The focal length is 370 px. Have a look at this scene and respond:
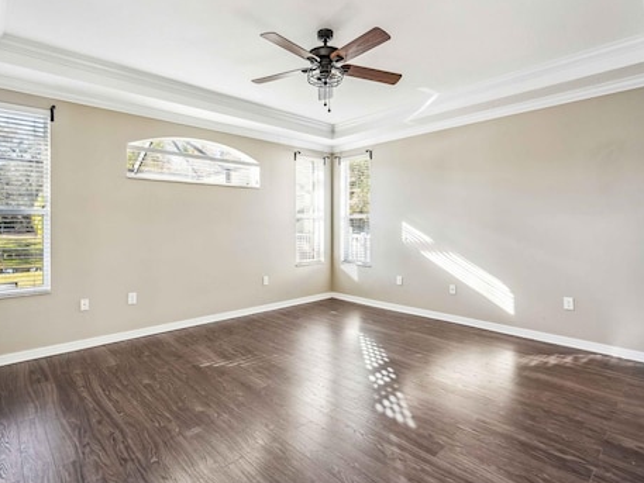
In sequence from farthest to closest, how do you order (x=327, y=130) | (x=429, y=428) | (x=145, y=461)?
(x=327, y=130)
(x=429, y=428)
(x=145, y=461)

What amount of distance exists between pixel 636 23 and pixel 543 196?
5.69 ft

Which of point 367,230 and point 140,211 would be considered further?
point 367,230

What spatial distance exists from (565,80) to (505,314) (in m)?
2.52

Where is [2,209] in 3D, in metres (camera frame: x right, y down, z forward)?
(-2.87, -0.29, 3.18)

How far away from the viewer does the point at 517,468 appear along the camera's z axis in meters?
2.00

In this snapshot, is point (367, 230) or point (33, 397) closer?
point (33, 397)

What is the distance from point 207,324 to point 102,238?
5.32ft

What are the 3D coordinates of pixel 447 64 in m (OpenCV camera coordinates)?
(1.15, -1.65, 3.38)

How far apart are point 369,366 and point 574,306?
2.25m

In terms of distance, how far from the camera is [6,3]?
2.29 m

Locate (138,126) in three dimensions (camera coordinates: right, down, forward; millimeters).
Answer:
(-2062, -1302, 3992)

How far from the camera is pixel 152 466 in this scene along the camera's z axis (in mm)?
1951

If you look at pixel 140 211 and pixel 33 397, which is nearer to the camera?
pixel 33 397

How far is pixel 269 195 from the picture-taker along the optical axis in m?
5.35

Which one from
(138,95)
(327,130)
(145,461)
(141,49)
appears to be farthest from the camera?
(327,130)

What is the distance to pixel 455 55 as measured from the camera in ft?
10.5

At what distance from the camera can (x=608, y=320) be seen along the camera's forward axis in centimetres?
369

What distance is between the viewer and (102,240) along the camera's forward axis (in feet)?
12.4

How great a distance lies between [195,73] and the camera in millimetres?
3514

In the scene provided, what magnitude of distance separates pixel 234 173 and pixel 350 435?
3.66m

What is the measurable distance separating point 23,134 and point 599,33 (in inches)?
196

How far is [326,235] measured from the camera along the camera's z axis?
6.22 m
